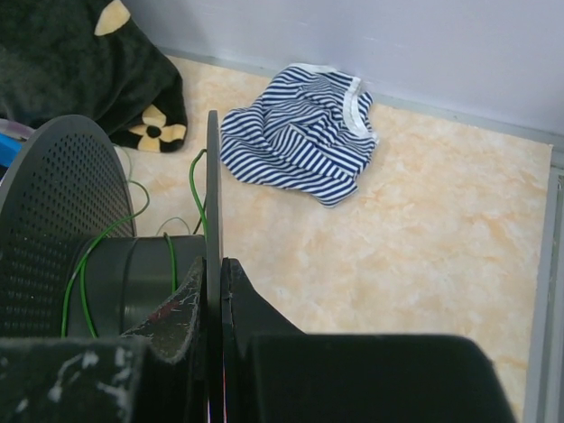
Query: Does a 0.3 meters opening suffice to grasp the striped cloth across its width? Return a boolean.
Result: true
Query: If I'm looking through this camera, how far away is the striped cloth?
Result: 0.569 meters
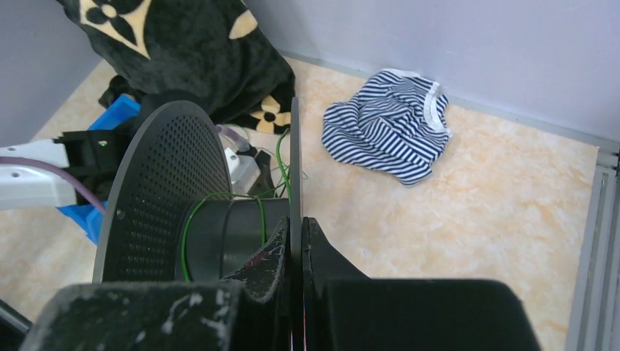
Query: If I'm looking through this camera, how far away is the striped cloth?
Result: 0.568 meters
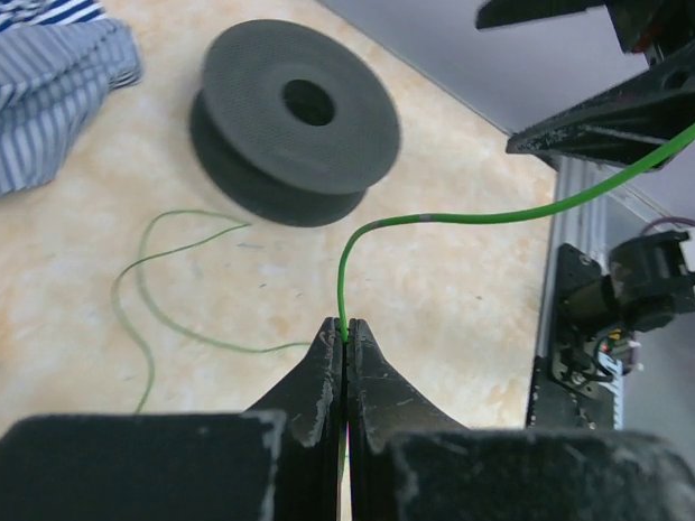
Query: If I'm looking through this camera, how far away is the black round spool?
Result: 0.439 meters
